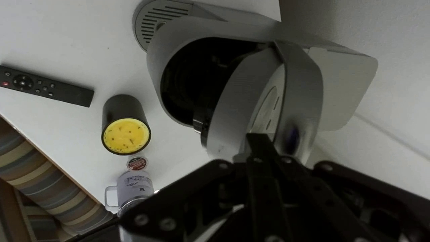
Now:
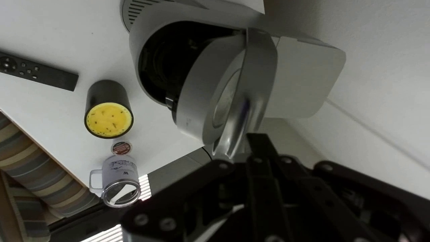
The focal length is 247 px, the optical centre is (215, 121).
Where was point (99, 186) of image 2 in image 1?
[115, 203]
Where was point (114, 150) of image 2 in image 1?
[130, 165]
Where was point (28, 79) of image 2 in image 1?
[44, 96]
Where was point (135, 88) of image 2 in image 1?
[151, 102]
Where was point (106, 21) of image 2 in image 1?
[122, 35]
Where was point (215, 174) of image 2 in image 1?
on the gripper
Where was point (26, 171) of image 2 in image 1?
[40, 189]
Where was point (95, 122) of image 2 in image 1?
[112, 139]
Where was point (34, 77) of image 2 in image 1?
[50, 94]
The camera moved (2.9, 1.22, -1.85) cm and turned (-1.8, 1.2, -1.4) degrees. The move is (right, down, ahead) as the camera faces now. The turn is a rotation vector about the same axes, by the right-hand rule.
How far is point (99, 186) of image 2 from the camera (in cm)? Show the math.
Match in image 1: (115, 203)
Lens distortion: small
Without the rotation = (115, 203) rotated by (1.8, -1.2, 1.4) degrees = (108, 193)
Disparity in x = 108 - 99 = 9 px, too small to triangulate
Depth by eye: about 60.3 cm
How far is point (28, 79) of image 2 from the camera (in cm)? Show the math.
Match in image 1: (44, 96)
Lens distortion: small
Without the rotation = (44, 96) rotated by (1.8, -1.2, 1.4) degrees = (36, 83)
Disparity in x = 36 - 28 = 8 px, too small to triangulate
Depth by eye: about 47.4 cm
